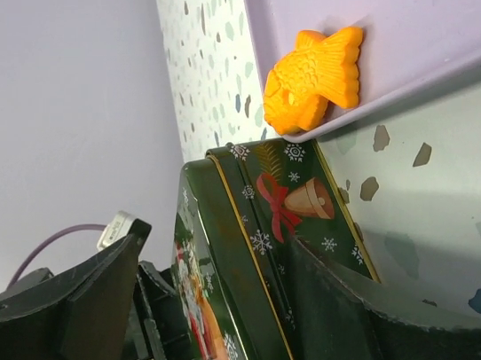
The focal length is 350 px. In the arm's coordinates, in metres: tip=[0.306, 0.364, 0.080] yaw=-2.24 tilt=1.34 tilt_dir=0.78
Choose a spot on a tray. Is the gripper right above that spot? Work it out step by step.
Tray: pixel (428, 31)
Spot straight below the gripper: (311, 226)
Error right in the image ≈ 0.003 m
Error up in the image ≈ 0.083 m
Image right, in the arm's axes = (cos(yaw), sin(yaw)) = (cos(-2.24), sin(-2.24)) = (-0.620, -0.784)
Image up, in the arm's axes = (-sin(yaw), cos(yaw)) = (0.784, -0.620)
Move = error right × image right + error up × image up = 0.003 × (-0.620, -0.784) + 0.083 × (0.784, -0.620) = (0.063, -0.054) m
Target = tip + move = (0.306, 0.364) + (0.063, -0.054) = (0.369, 0.310) m
Distance to move = √(0.063² + (-0.054)²) = 0.083 m
Lined up (within 0.02 m)? 0.083 ≥ 0.02, so no
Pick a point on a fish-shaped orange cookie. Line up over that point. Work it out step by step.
Fish-shaped orange cookie: pixel (317, 74)
Spot straight below the gripper: (311, 226)
Error right in the image ≈ -0.030 m
Error up in the image ≈ 0.057 m
Image right, in the arm's axes = (cos(yaw), sin(yaw)) = (cos(-2.24), sin(-2.24)) = (-0.620, -0.784)
Image up, in the arm's axes = (-sin(yaw), cos(yaw)) = (0.784, -0.620)
Move = error right × image right + error up × image up = -0.030 × (-0.620, -0.784) + 0.057 × (0.784, -0.620) = (0.063, -0.012) m
Target = tip + move = (0.306, 0.364) + (0.063, -0.012) = (0.369, 0.352) m
Distance to move = √(0.063² + (-0.012)²) = 0.064 m
Lined up to begin with (within 0.02 m)? 0.064 ≥ 0.02, so no
